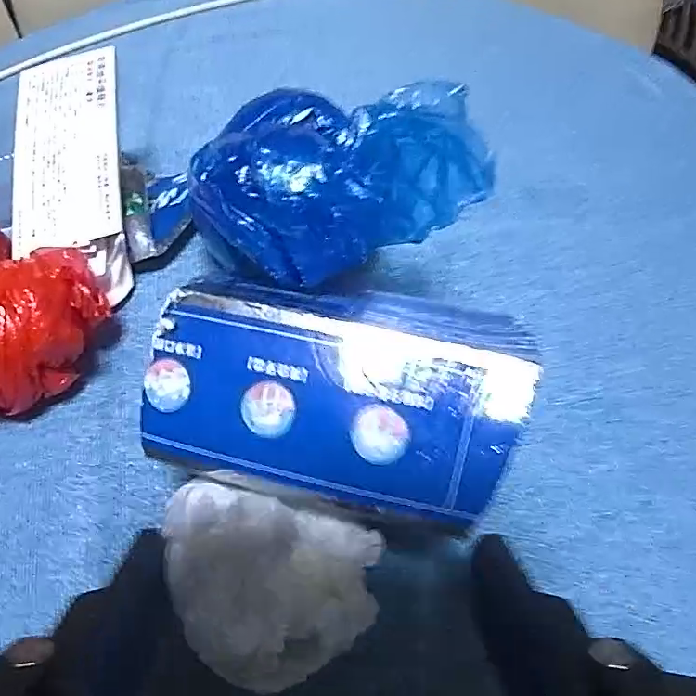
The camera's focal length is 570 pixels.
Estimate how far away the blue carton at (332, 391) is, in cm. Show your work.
True span ≈ 8.2 cm
Edge pixels: (149, 351), (523, 433)
Span in the image = sqrt((523 - 149)^2 + (433 - 351)^2) = 383 px
Distance from the camera = focal length * true span / span in the image = 570 * 8.2 / 383 = 12.2 cm
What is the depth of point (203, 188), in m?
0.142
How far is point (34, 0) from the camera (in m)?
0.540
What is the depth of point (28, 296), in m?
0.147
